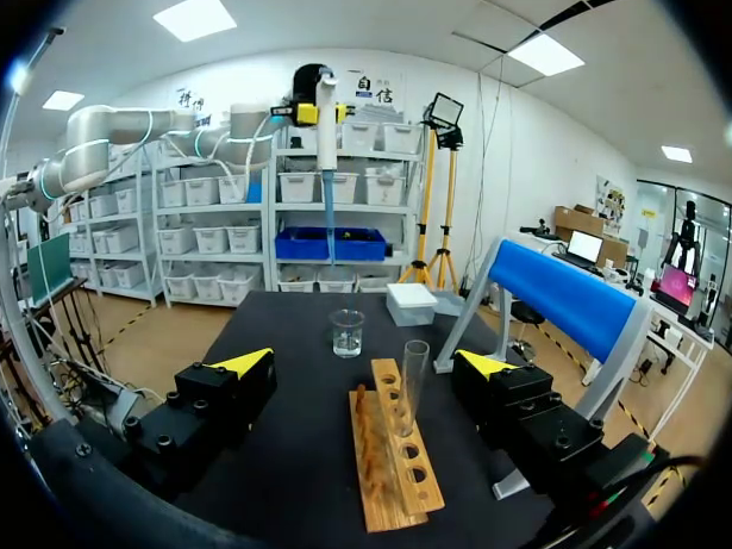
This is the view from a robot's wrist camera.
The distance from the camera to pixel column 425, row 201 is 1.778 metres.
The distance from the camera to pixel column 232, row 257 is 1.882 metres.
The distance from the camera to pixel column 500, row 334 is 0.447 metres.
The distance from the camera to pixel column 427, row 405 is 0.370 metres.
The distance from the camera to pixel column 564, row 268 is 0.231 metres.
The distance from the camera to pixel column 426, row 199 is 1.770 metres.
